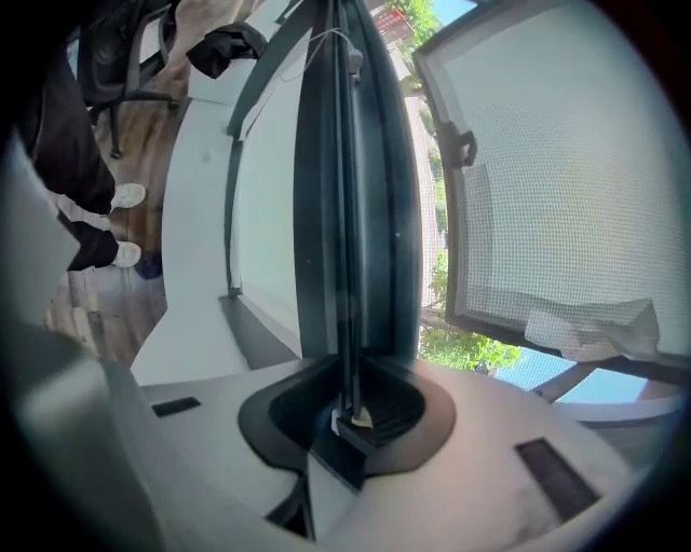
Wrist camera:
**Question:** In terms of distance from the camera, by what margin does the spot at pixel (214, 299) exceed the spot at pixel (366, 339), in inches?
**Answer:** 21.9 inches

**Question:** What is the Euclidean distance between the spot at pixel (468, 252) and the spot at pixel (368, 332), in inches?
**Answer:** 12.9 inches

**Question:** Now determine: the spot at pixel (212, 157) or the spot at pixel (468, 252), which is farther from the camera?
**Answer:** the spot at pixel (212, 157)

**Question:** Do you think the spot at pixel (368, 332) or the spot at pixel (455, 239) is closer to the camera?
**Answer:** the spot at pixel (368, 332)

**Question:** What is the true 3D distance from the spot at pixel (455, 239) to the spot at pixel (214, 299), in inches?
**Answer:** 37.9 inches

